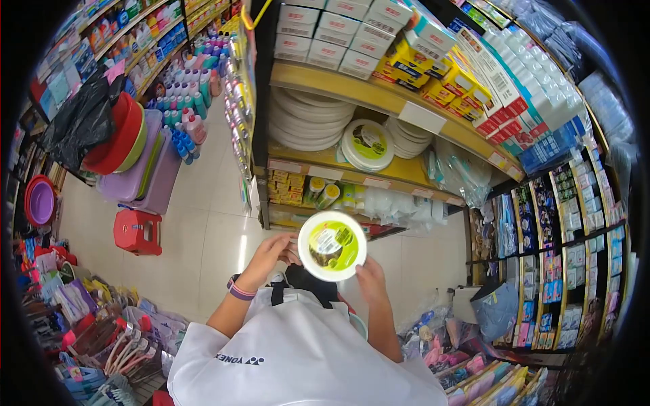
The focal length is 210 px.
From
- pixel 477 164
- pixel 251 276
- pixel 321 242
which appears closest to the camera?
pixel 251 276

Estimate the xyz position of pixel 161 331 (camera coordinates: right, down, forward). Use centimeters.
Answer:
(-104.5, 79.8, 82.1)

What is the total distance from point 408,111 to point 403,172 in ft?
1.098

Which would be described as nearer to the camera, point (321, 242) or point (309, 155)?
point (321, 242)

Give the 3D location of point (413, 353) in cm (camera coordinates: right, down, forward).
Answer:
(66.4, 112.8, 118.0)

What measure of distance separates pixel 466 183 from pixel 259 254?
0.543 metres

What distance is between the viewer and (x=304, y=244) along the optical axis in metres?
0.414

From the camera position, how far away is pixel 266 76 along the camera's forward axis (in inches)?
9.81

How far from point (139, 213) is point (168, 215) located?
0.291 m

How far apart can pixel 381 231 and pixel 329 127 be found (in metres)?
1.021

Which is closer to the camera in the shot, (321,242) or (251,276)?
(251,276)

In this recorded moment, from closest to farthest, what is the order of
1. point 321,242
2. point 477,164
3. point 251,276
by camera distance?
point 251,276
point 321,242
point 477,164

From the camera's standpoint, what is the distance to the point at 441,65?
230mm

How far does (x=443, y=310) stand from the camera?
1.564 metres

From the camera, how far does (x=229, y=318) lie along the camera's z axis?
1.125 feet

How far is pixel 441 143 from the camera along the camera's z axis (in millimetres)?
511

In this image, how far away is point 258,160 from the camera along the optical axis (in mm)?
507

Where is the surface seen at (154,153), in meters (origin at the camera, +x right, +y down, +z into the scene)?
(-1.093, -0.330, 0.956)

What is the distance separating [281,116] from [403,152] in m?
0.386

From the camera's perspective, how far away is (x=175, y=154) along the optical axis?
1254 millimetres

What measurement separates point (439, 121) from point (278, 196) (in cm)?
67.3

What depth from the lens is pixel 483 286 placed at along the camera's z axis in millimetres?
1199
